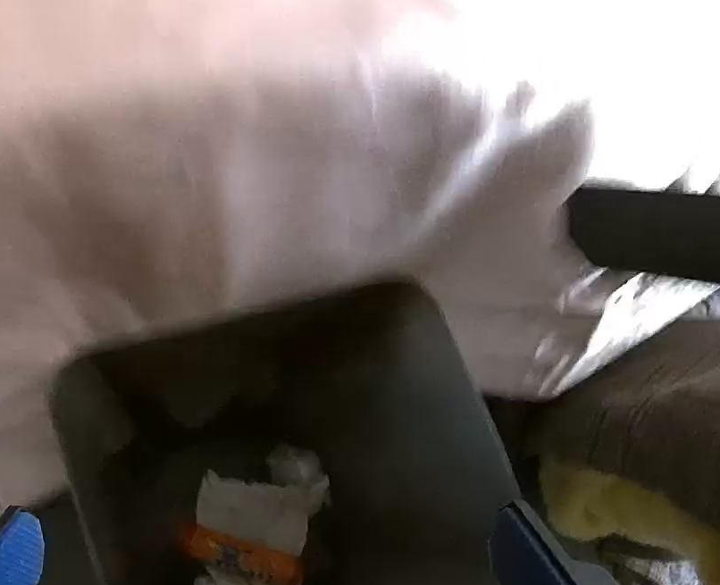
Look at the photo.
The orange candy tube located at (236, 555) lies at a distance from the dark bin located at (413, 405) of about 7.6 in.
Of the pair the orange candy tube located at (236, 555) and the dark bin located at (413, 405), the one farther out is the orange candy tube.
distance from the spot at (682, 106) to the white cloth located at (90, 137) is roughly 8.2 in
